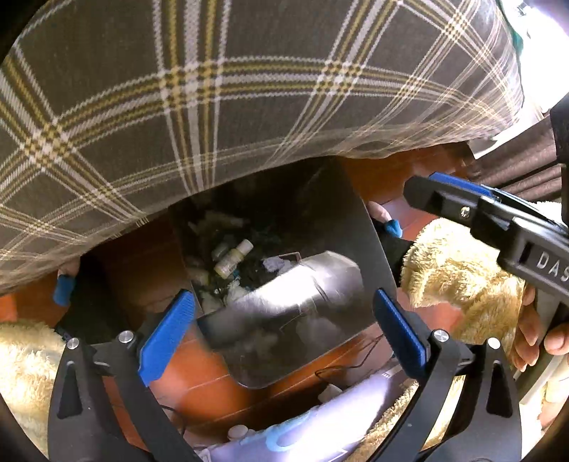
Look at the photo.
Prompt: So how much further back is pixel 376,208 than the small cream bottle @ 232,257, then? Measure in cm.
Response: about 9.9 centimeters

Prompt: Distance between pixel 143,300 and pixel 124,250 please
Measure in cm.
Response: about 9.9 centimeters

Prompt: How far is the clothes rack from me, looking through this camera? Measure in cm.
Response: not in view

